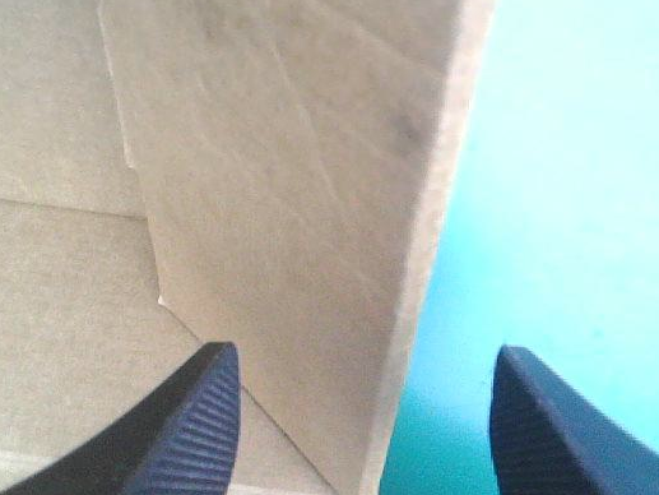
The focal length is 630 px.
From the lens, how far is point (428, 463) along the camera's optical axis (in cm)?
25.4

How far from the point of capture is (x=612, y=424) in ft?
0.30

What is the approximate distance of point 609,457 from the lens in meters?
0.08

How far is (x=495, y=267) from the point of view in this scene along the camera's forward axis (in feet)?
0.80

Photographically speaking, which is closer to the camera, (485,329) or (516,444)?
(516,444)

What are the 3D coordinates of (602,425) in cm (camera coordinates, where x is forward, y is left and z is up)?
(9.0, -3.9, -2.5)

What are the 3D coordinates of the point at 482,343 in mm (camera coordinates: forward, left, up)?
(246, -60, -38)

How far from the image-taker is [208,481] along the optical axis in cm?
10.5

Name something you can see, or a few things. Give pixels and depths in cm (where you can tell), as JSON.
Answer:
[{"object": "box", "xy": [297, 176]}, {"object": "bench", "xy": [615, 138], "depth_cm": 23.3}]

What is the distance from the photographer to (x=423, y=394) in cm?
25.1

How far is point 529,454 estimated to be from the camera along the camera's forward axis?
0.325 feet

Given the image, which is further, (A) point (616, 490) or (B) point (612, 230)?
(B) point (612, 230)

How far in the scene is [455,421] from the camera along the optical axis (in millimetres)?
251

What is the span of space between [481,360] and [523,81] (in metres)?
0.11

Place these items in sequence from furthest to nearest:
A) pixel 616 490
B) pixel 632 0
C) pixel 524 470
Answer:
pixel 632 0 > pixel 524 470 > pixel 616 490

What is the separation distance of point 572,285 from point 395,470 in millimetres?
101
